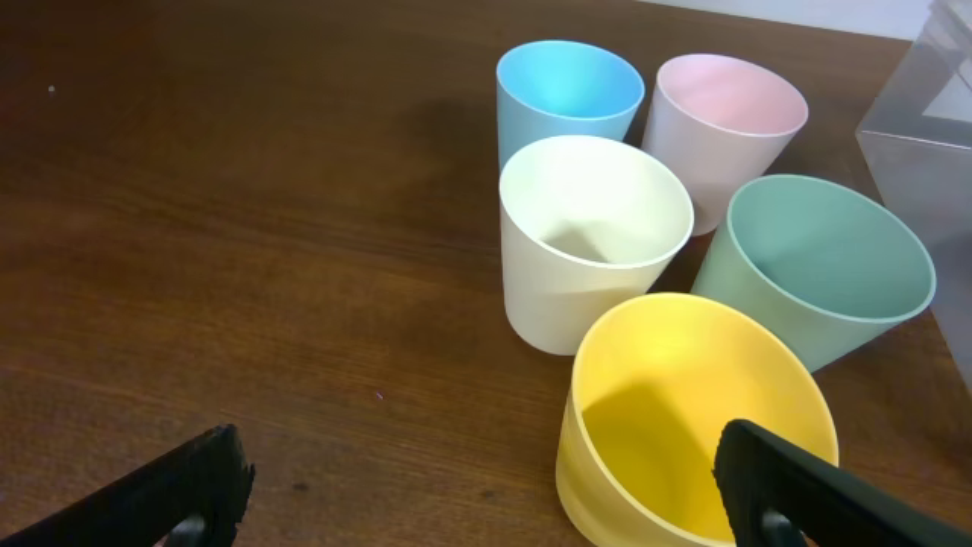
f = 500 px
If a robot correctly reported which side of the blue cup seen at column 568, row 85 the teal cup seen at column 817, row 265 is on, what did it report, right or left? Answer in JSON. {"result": "right"}
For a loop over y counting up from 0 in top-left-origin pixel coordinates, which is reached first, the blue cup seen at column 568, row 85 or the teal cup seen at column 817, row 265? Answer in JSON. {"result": "the blue cup"}
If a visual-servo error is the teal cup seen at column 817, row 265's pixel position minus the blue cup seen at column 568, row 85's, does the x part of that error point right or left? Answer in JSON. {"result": "right"}
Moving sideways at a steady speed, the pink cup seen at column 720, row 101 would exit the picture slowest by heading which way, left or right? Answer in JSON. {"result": "left"}
